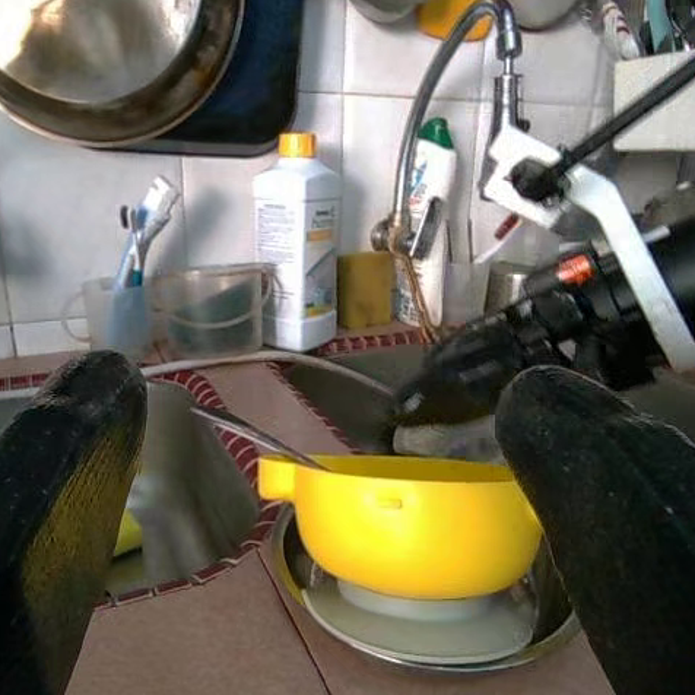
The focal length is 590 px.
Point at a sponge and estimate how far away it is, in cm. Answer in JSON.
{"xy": [364, 272], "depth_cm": 73.3}
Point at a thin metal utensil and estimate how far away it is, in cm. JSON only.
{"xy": [270, 443], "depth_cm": 31.9}
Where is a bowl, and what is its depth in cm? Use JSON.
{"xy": [419, 527], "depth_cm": 22.4}
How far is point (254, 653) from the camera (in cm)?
25.9
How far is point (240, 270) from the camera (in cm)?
60.0
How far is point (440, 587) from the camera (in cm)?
22.7
